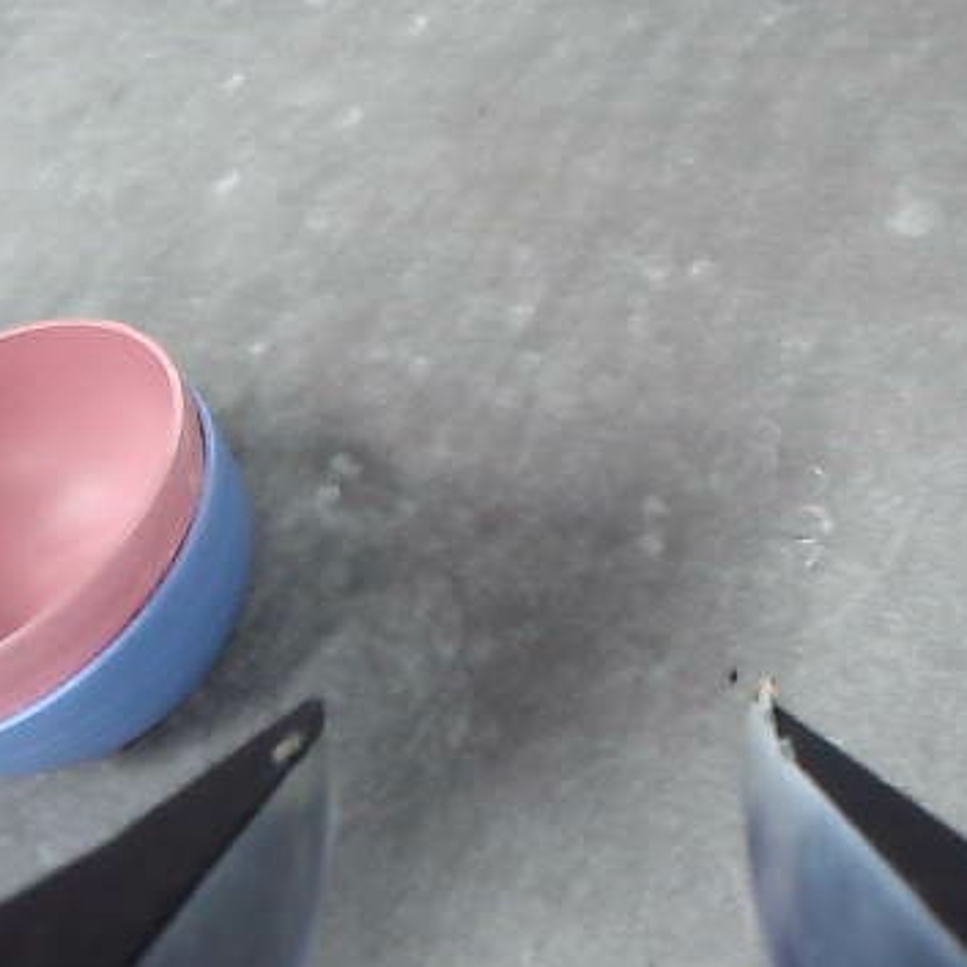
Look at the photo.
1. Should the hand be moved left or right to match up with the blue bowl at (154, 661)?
left
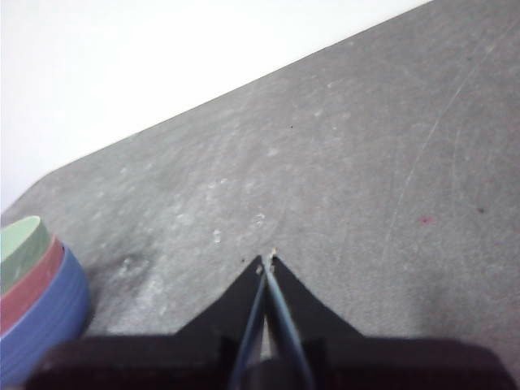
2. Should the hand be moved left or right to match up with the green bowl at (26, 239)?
left
